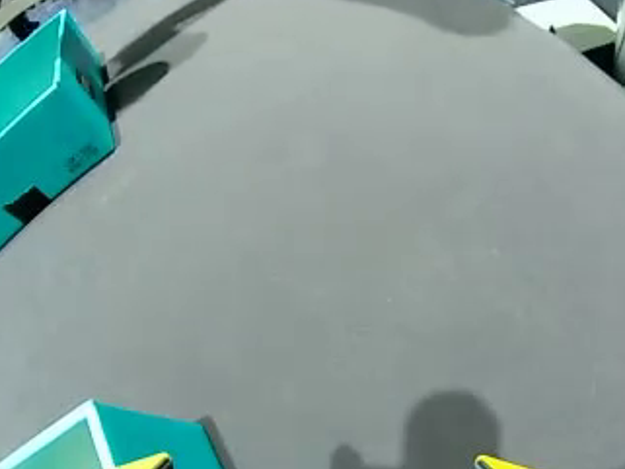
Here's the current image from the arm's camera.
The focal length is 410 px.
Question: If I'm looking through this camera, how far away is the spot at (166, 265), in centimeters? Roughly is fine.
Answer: Depth: 41 centimeters.

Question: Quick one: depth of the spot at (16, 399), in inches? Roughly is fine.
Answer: It's 15 inches away.

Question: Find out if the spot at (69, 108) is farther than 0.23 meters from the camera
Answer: yes

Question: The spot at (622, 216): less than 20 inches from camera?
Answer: yes

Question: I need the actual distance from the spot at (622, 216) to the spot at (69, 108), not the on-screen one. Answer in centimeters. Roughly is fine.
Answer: About 63 centimeters.

